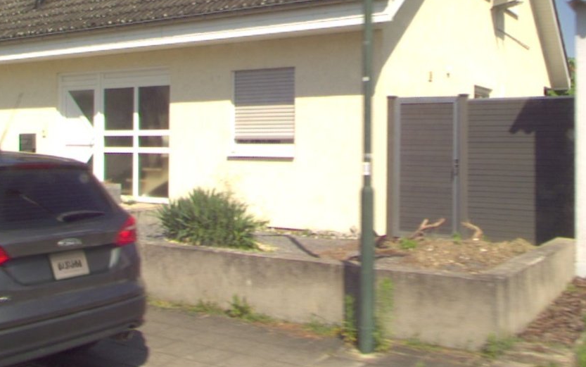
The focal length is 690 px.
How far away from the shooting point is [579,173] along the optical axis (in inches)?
292

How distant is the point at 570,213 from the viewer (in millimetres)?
8074

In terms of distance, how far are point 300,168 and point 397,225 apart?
5.40ft

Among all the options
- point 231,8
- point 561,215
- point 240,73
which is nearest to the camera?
point 561,215

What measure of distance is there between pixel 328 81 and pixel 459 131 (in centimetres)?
195

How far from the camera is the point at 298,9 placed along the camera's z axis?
9.12 metres

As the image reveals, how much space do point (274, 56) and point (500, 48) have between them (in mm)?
5736

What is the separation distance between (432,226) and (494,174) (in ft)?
3.35

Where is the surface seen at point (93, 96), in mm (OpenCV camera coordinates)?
(-3874, -1632, 13408)

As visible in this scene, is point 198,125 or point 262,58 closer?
point 262,58

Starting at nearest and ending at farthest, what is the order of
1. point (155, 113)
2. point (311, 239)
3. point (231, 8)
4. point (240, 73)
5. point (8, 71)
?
point (311, 239) → point (231, 8) → point (240, 73) → point (155, 113) → point (8, 71)

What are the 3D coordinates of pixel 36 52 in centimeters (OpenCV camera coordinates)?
(-455, -224, 1217)

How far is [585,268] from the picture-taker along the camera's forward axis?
7.42m

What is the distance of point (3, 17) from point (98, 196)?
418 inches

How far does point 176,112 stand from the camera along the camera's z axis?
11.2 meters

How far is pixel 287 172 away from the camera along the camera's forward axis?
1006 cm

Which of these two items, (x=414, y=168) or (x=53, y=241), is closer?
(x=53, y=241)

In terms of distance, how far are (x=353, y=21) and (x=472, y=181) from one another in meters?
2.46

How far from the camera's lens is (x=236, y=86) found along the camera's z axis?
34.6 feet

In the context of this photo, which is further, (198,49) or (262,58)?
(198,49)

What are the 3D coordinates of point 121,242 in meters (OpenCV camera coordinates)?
(-1.13, 0.37, 4.59)

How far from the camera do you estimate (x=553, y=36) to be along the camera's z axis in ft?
54.0

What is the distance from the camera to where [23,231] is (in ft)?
13.0
